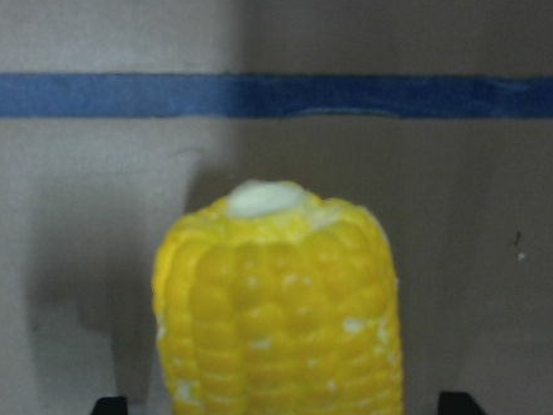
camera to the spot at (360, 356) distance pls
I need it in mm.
102
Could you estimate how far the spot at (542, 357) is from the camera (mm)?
167
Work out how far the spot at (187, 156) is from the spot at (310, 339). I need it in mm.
57
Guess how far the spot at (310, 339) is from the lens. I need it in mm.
100
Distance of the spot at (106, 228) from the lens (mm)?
139
